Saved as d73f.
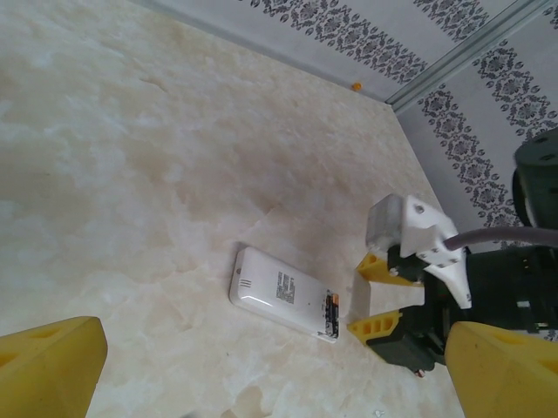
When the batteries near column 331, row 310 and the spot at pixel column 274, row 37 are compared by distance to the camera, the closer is the batteries near column 331, row 310.
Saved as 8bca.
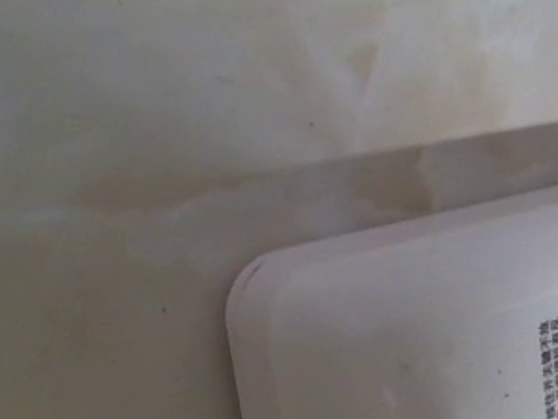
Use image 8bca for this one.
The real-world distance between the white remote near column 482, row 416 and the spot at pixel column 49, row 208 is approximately 2.3 inches.
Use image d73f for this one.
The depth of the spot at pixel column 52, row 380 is 2.9 inches.
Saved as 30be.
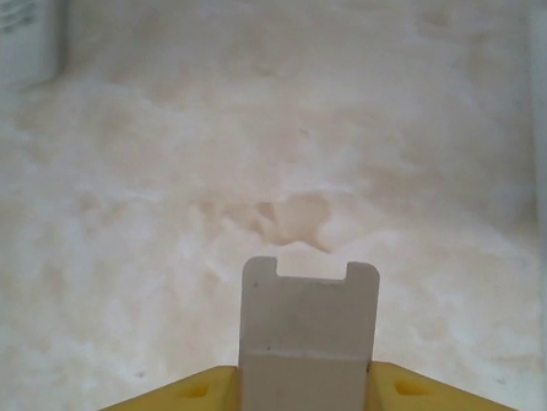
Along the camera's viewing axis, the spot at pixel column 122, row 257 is 11.3 inches out.
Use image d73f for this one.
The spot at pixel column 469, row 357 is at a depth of 3.3 inches.
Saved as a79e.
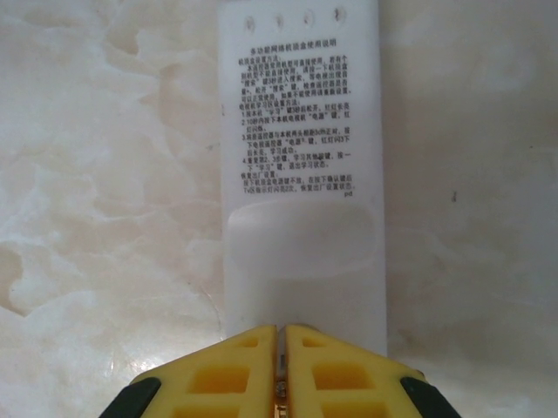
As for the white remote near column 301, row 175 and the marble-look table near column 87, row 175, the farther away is the marble-look table.
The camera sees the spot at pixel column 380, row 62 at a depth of 4.3 inches.
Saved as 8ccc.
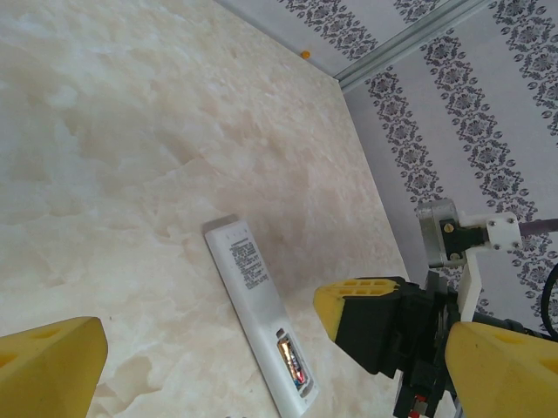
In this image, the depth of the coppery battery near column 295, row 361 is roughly 12.2 inches.
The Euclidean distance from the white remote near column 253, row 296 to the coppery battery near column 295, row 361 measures 2.9 inches.
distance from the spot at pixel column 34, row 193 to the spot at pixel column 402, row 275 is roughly 23.9 inches
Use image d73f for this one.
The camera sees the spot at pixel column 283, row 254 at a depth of 14.0 inches.
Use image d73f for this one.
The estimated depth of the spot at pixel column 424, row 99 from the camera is 31.8 inches.
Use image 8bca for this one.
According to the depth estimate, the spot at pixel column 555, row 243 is 3.8 inches from the camera.
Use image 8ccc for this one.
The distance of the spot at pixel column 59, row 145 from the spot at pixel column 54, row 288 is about 3.9 inches.
